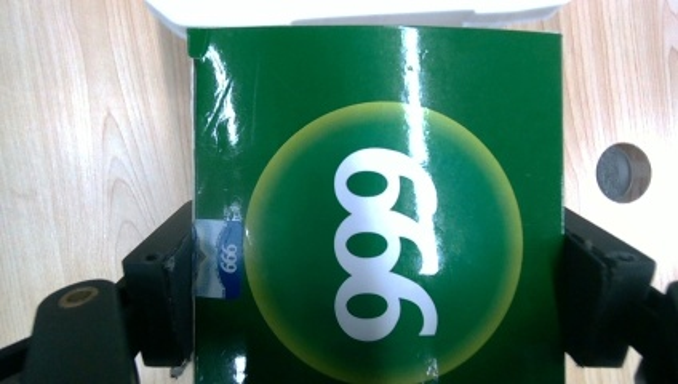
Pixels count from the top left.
**What distance separates pixel <590, 164> from the green box located at <384, 208> (m)? Tell me briefly.**
0.286 m

**Camera distance of pixel <390, 256> (m)? Tell me briefly.**
Maybe 0.072 m.

**Which object, pixel <117, 133> or pixel <550, 215>, has more distance to the camera? Answer in a sentence.**
I'd go with pixel <117, 133>.

**What distance is the green box located at <384, 208> from the camera at (m)? Tell me briefly.**
Roughly 0.072 m.

**Estimate, in the real 3D scene, the distance from pixel <299, 183> to pixel <157, 45>. Report lengths in m. Answer in a sentence.**
It comes to 0.233 m.

**What's farther from the viewpoint: pixel <590, 164> or pixel <264, 98>? Tell me briefly.**
Probably pixel <590, 164>.

**What depth does the camera see pixel <157, 45> at (m)? Tell me briefly.**
Roughly 0.244 m from the viewpoint.

**what's the real distance pixel <390, 256> to pixel <117, 133>
Report lengths in m. Answer in a sentence.**
It's about 0.243 m.

